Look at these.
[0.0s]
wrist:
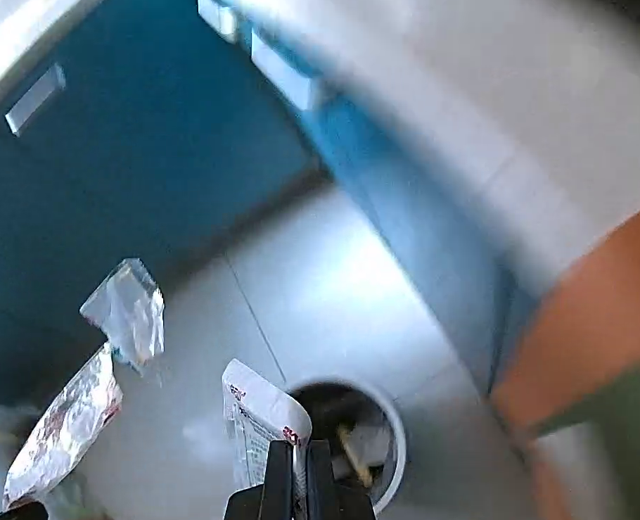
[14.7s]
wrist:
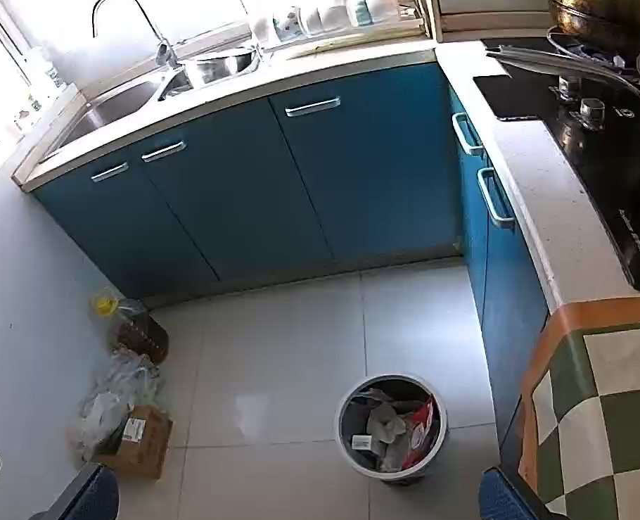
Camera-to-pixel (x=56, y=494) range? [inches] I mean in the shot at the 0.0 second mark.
The camera is 34 in from pixel (x=56, y=494).
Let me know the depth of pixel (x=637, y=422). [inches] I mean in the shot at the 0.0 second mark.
3 in from the camera.
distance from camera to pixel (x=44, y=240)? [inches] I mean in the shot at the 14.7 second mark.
I'd say 47 in.
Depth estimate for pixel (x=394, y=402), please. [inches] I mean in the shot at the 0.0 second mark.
Roughly 33 in.
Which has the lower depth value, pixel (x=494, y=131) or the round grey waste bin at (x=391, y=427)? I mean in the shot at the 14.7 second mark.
Pixel (x=494, y=131) is nearer.
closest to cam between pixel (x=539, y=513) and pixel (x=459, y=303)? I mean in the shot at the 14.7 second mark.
Pixel (x=539, y=513), I think.
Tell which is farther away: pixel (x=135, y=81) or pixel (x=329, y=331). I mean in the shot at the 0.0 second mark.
Pixel (x=329, y=331) is deeper.
